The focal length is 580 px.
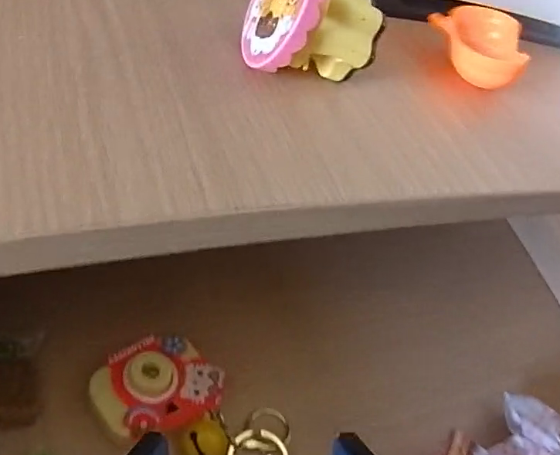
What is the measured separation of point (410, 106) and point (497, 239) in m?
0.186

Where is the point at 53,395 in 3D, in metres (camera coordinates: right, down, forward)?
(-0.099, 0.071, 0.232)

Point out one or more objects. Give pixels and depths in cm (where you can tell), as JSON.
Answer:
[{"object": "pink lid", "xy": [310, 12], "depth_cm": 19.6}, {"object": "wrapped lollipop", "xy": [0, 382]}, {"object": "orange cup", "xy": [483, 43], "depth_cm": 24.4}]

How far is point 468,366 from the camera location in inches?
12.01

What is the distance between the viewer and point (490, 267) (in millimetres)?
362

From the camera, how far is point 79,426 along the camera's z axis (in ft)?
0.742

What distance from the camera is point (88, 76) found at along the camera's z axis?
0.652 feet

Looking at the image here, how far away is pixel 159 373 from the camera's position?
23.5 cm

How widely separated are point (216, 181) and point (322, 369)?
139 mm

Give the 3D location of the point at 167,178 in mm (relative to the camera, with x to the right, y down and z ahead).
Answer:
(-33, -15, 172)

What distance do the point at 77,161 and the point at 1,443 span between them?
0.424 ft

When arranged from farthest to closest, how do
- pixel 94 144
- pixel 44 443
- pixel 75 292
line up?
pixel 75 292
pixel 44 443
pixel 94 144

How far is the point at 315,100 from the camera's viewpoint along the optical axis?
0.218m

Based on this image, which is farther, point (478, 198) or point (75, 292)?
point (75, 292)

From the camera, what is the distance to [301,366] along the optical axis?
0.278m

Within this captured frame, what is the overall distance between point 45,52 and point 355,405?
0.210 metres

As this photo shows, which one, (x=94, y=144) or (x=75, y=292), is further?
(x=75, y=292)

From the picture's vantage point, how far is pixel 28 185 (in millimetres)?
157
